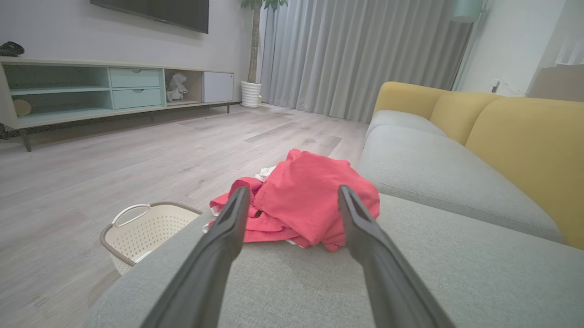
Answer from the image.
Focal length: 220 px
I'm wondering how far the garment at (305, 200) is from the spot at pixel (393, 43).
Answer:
3.79 m
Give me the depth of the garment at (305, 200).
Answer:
0.29 m
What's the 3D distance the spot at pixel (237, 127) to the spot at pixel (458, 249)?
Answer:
2.21 m
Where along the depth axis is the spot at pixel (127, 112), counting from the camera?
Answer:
1.67 m
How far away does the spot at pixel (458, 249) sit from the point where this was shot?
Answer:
0.33 m
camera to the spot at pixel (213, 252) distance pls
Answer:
0.07 m
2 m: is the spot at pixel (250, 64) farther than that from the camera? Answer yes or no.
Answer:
Yes
